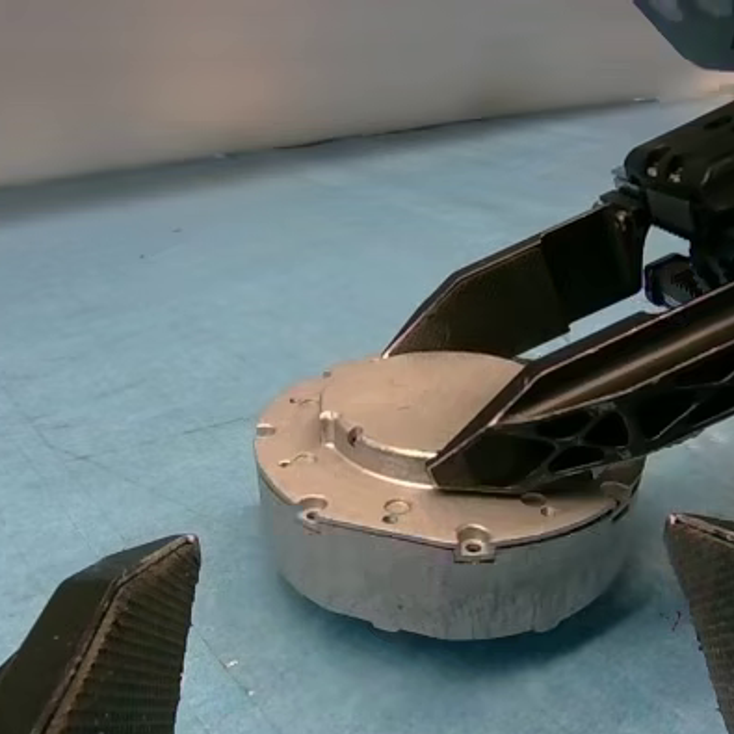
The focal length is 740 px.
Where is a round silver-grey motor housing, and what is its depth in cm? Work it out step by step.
Pixel: (393, 552)
Edges: (261, 496), (632, 496)
Apparent size = 632 - 261 = 371 px
Real size ≈ 8.1 cm
Depth = focal length × real size / apparent size = 740 × 8.1 / 371 = 16.2 cm
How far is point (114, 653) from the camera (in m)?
0.075
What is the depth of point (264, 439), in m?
0.178
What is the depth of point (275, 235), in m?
0.426
